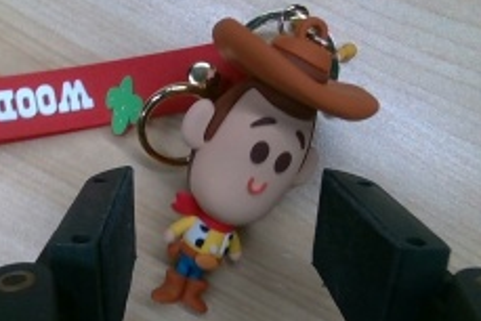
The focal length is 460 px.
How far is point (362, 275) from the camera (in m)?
0.082
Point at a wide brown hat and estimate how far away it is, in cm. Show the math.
Position in the image: (288, 63)
Endpoints: (283, 93), (319, 20)
Span in pixels = √((319 - 283)² + (93 - 20)²) = 81 px
Physical span ≈ 1.5 cm
Distance from the camera = focal length · physical span / span in pixels = 460 · 1.5 / 81 = 8.5 cm
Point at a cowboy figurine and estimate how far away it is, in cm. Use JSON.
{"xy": [246, 131], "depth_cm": 9.9}
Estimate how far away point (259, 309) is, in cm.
12.4
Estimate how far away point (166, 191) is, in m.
0.125
